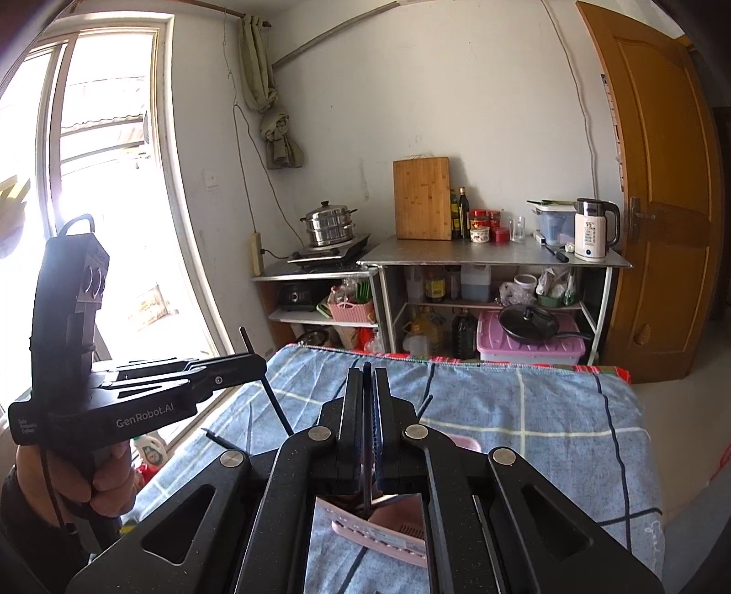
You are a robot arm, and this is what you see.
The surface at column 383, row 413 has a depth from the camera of 3.4 inches.
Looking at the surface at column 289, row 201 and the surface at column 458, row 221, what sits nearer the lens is the surface at column 458, row 221.
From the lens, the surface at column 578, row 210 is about 31.7 inches away.
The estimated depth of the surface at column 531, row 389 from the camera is 15.8 inches.
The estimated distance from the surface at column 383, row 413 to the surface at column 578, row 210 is 45.9 inches.
